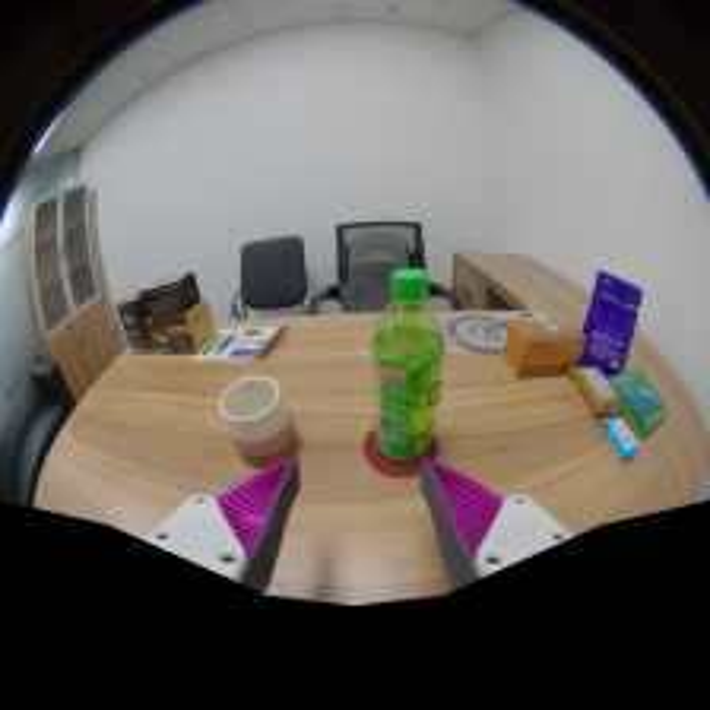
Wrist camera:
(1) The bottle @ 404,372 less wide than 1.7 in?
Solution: No.
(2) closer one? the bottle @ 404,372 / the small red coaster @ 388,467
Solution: The bottle.
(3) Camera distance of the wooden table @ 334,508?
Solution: Roughly 24.8 cm.
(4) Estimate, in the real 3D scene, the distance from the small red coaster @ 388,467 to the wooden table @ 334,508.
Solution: Roughly 7.6 cm.
